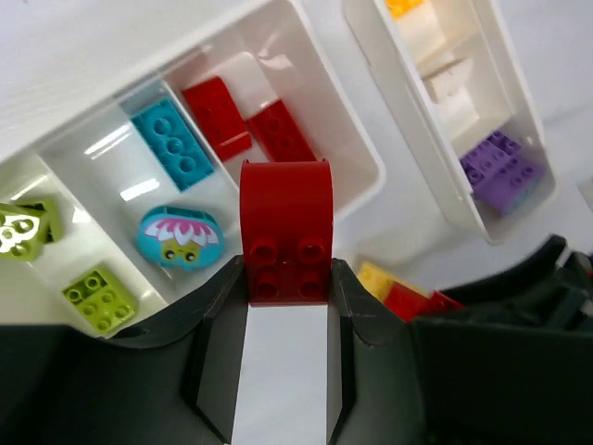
[request] Which direction word would mislead someone about where the purple brick at (520, 176) is relative to the lime brick at (97, 294), right or left?
[reply] Left.
[request] With only leftward moves allowed in the camera's view, which of the purple brick at (520, 176) or the lime brick at (97, 294) should be moved to close the gap between them?
[reply] The purple brick.
